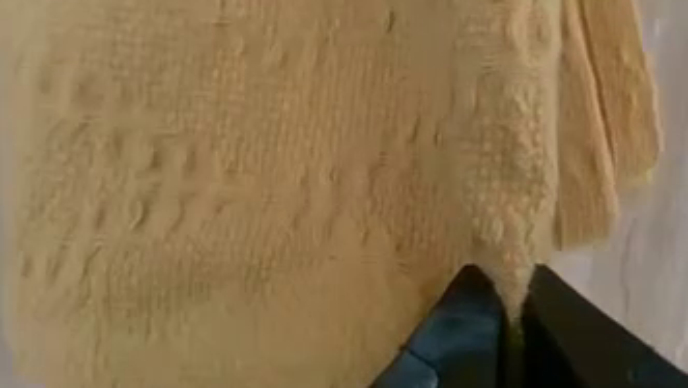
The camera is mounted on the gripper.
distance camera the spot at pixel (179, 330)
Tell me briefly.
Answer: I'd estimate 13.8 cm.
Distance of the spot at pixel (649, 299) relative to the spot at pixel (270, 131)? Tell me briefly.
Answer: Somewhere around 12.0 cm.
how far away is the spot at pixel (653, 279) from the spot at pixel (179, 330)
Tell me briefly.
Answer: Estimated: 12.9 cm.
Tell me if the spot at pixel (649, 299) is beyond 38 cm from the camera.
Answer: Nope
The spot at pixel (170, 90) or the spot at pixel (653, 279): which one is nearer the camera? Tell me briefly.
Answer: The spot at pixel (170, 90), it seems.
